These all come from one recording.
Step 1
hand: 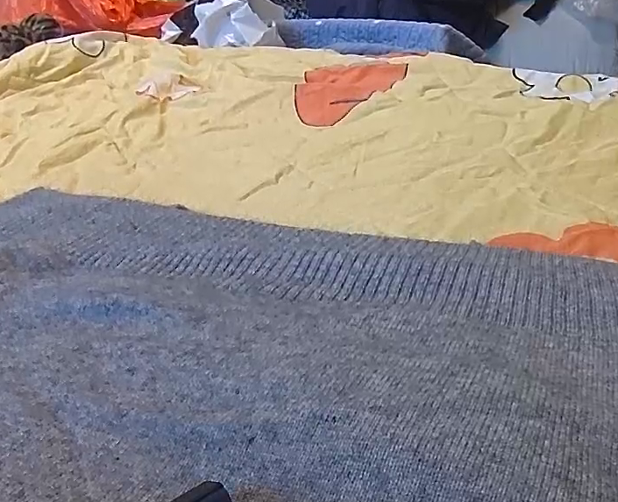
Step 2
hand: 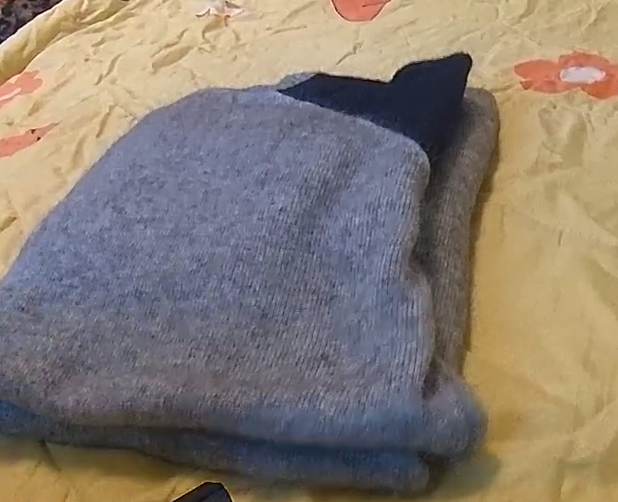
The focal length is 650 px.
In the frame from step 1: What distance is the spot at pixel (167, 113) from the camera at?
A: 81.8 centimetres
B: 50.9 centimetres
B
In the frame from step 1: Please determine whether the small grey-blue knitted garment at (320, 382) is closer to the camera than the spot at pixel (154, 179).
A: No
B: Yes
B
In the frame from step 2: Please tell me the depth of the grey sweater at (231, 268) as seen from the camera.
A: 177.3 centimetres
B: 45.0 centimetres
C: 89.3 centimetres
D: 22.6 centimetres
D
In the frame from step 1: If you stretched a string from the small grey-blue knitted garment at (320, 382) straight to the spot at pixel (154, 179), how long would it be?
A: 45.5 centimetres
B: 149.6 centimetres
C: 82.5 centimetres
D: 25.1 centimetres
D
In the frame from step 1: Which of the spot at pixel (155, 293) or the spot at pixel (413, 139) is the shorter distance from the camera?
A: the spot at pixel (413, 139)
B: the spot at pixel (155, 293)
B
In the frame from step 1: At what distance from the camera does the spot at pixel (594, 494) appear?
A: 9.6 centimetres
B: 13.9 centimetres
B
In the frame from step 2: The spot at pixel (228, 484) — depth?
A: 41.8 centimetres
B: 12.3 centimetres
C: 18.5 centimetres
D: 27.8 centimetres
C
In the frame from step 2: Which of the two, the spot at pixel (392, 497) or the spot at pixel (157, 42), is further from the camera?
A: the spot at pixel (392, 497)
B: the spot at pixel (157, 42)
B
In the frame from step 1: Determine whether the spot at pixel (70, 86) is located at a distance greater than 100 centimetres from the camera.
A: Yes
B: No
B
